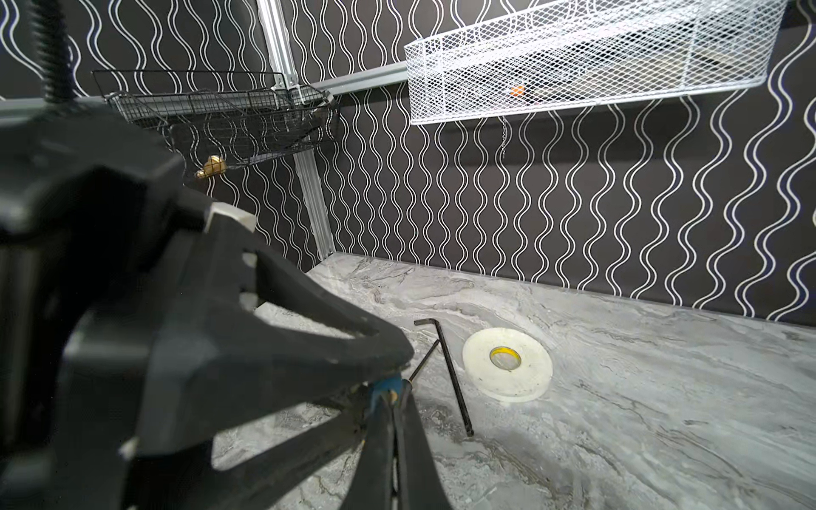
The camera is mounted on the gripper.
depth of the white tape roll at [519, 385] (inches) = 14.4
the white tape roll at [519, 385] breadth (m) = 0.116
